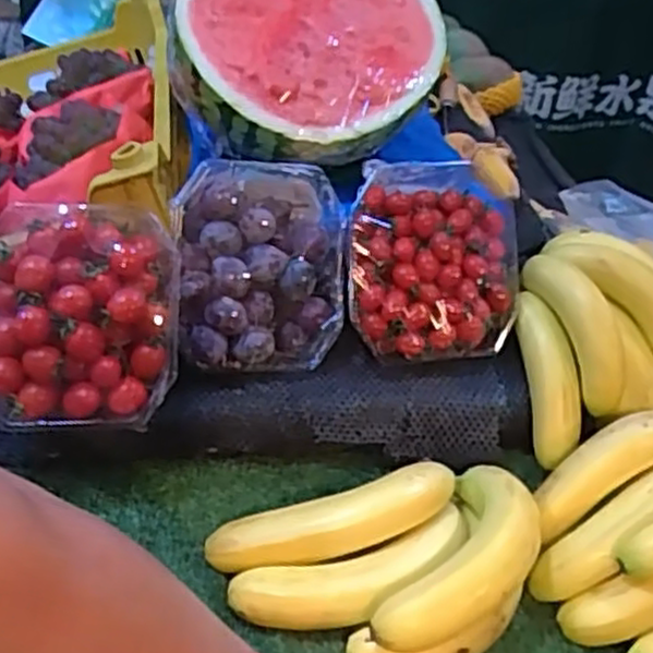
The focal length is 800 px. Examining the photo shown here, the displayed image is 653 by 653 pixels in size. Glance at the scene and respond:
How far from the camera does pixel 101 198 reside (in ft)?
1.87

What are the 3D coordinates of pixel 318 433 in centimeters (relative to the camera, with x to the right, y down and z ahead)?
(-0.6, 8.0, 60.3)

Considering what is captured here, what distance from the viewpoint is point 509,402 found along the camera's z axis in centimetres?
64.0

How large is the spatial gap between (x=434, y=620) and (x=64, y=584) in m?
0.25

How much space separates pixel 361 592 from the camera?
51.2 cm

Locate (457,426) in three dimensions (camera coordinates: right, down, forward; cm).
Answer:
(10.1, 7.7, 62.4)

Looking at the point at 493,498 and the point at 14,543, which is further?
the point at 493,498

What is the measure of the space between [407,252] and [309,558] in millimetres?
233

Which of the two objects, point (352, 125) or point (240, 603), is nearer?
point (240, 603)

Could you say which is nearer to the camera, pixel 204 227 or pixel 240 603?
pixel 240 603

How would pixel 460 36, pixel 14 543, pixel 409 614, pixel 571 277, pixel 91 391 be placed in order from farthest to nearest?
pixel 460 36
pixel 571 277
pixel 91 391
pixel 409 614
pixel 14 543

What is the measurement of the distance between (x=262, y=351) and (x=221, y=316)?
0.04 meters

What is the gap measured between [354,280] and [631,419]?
0.22 m

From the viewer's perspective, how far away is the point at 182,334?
0.58m

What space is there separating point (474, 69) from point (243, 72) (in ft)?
2.33

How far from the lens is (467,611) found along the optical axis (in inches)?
19.17

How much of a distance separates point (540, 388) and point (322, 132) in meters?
0.26

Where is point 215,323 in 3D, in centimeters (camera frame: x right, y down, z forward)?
(-8.1, -0.2, 58.3)

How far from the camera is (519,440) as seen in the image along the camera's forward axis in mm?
649

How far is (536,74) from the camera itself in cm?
228.2

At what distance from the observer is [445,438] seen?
0.62m

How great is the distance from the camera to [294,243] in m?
0.60

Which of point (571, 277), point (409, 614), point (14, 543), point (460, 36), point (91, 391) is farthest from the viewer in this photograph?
point (460, 36)
